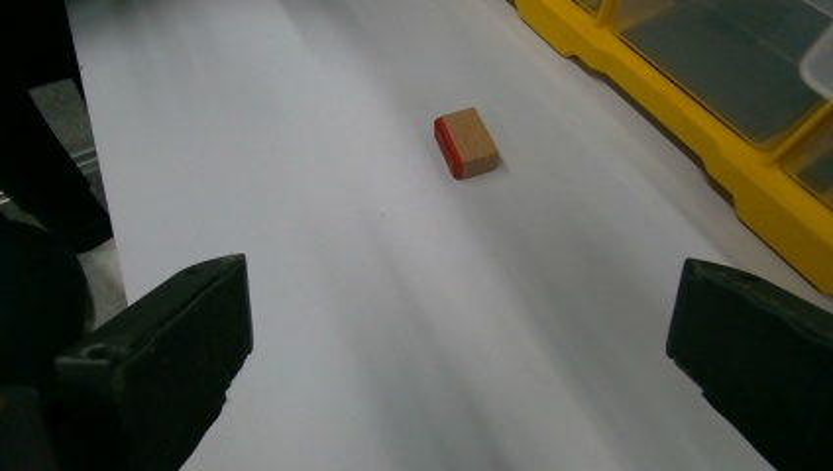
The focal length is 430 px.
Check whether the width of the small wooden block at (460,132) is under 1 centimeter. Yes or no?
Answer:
no
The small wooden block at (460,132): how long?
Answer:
3.6 centimeters
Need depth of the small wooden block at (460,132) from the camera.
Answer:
23.3 centimeters
